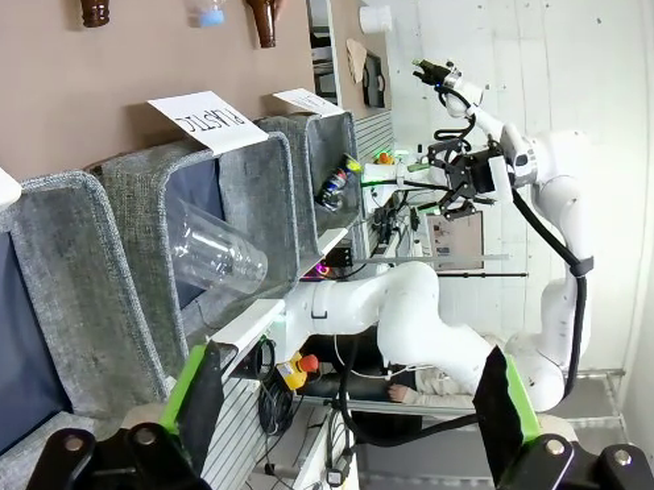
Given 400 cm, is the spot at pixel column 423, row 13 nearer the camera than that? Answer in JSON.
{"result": true}
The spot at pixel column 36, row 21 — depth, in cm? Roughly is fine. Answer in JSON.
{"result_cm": 35}
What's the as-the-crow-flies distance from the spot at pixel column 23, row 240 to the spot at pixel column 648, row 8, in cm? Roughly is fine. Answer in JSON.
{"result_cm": 297}
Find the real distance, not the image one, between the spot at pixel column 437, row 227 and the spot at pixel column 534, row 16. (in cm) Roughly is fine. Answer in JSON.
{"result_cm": 129}
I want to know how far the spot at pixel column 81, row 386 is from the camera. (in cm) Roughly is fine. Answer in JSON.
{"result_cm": 36}
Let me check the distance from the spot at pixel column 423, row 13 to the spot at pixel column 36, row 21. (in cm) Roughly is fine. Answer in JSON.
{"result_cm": 237}
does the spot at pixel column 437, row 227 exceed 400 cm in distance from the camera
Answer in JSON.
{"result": false}
